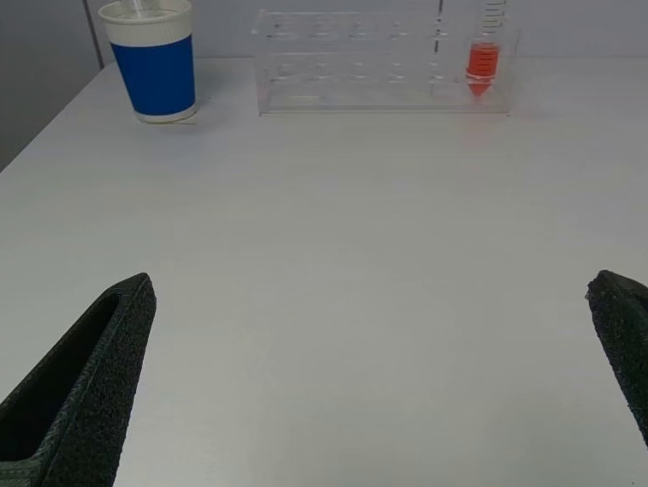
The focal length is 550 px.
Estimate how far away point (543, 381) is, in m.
0.271
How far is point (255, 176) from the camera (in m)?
0.434
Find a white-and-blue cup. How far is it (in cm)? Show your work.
Location: (150, 27)
Edge pixels: (117, 63), (192, 59)
Apparent size = √((192 − 117)² + (63 − 59)²) = 75 px
Actual size ≈ 6.5 cm
Depth = focal length × actual size ÷ apparent size = 550 × 6.5 ÷ 75 = 47.7 cm
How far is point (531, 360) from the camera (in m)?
0.281
